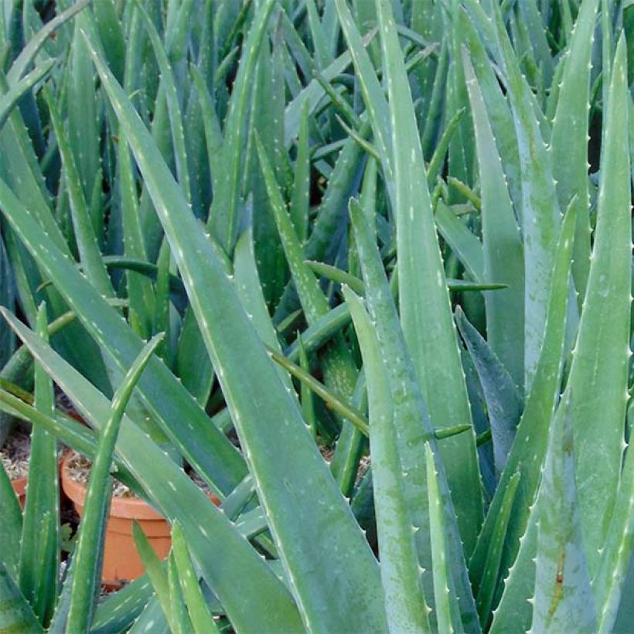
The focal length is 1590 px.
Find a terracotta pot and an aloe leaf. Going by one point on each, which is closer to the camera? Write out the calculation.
Terracotta pot: at (122, 531), depth ≈ 148.2 cm
Aloe leaf: at (603, 332), depth ≈ 108.2 cm
Compare the depths: 108.2 < 148.2
Answer: aloe leaf
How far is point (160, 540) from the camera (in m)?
1.478
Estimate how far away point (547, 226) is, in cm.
120.0
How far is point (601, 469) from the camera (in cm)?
106.4
